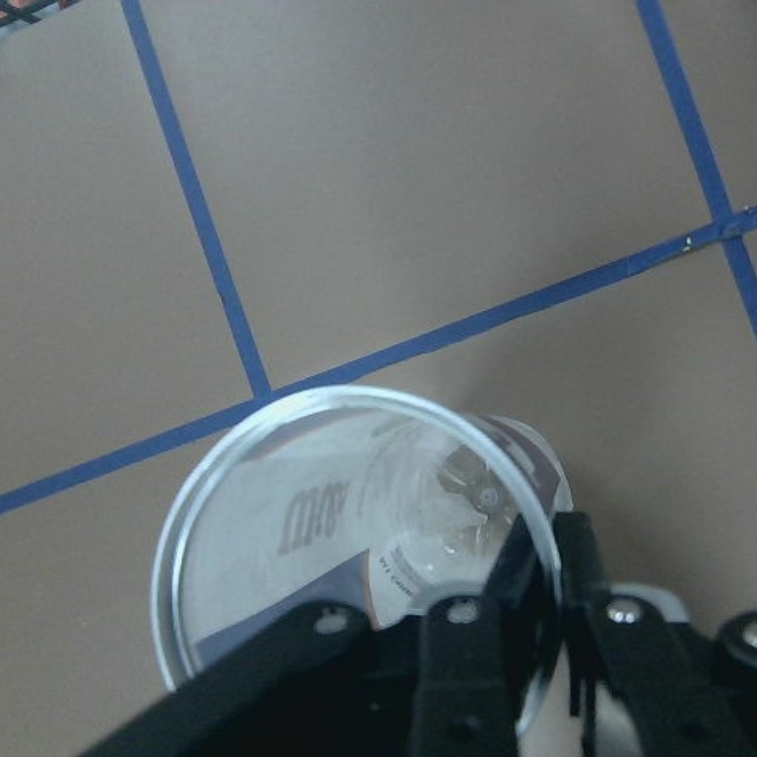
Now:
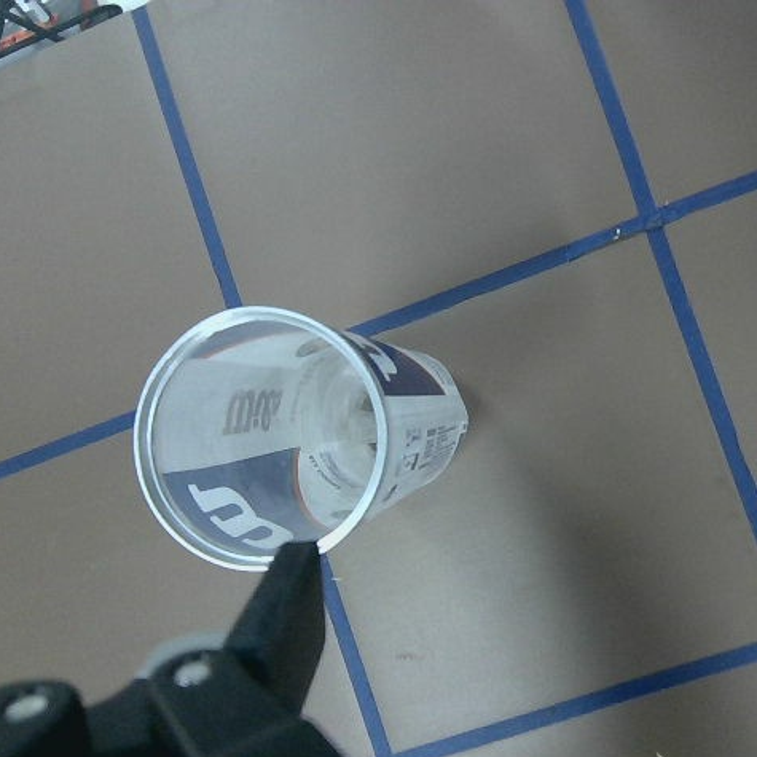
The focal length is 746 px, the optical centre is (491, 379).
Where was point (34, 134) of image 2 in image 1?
[9, 129]
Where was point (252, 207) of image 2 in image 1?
[261, 213]
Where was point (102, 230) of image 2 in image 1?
[89, 240]
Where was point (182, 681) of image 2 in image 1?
on the gripper
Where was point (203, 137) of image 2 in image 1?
[202, 132]
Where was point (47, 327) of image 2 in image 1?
[29, 352]
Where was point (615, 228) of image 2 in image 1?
[686, 237]
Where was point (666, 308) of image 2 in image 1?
[746, 330]
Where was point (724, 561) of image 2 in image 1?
out of view
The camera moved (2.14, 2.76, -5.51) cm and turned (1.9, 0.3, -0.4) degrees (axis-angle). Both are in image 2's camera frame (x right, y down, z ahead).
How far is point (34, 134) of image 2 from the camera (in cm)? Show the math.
Match in image 1: (9, 129)
Lens distortion: small
With the camera's turn undone = (9, 129) rotated by (-1.9, -0.3, 0.4) degrees = (10, 152)
Disparity in x = 10 − 34 = -24 px
Pixels from centre = 10 − 491 = -481 px
Depth = (focal length × move right − pixels from centre × move ahead) / disparity = (746 × 2.14 − (-481) × (-5.51)) / (-24) = (1596.44 − 2650.31) / (-24) = -1053.87 / (-24) = 43.9 cm
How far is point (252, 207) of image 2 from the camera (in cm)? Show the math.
Match in image 1: (261, 213)
Lens distortion: small
With the camera's turn undone = (261, 213) rotated by (-1.9, -0.3, 0.4) degrees = (259, 237)
Disparity in y = 237 − 207 = 30 px
Pixels from centre = 237 − 379 = -142 px
Depth = (focal length × move down − pixels from centre × move ahead) / disparity = (746 × 2.76 − (-142) × (-5.51)) / 30 = (2058.96 − 782.42) / 30 = 1276.54 / 30 = 42.6 cm
